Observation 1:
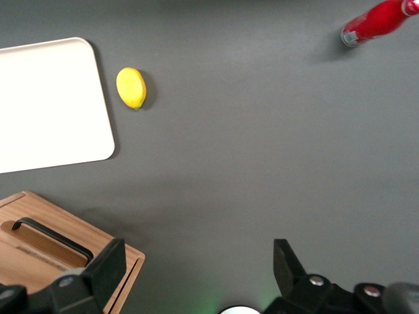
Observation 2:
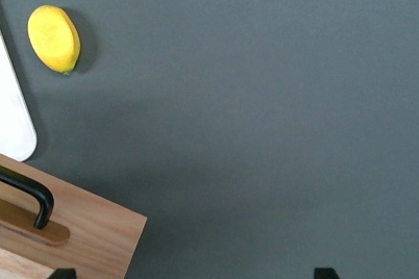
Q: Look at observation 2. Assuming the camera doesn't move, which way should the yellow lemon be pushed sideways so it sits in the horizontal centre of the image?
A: right
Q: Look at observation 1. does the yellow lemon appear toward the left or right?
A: left
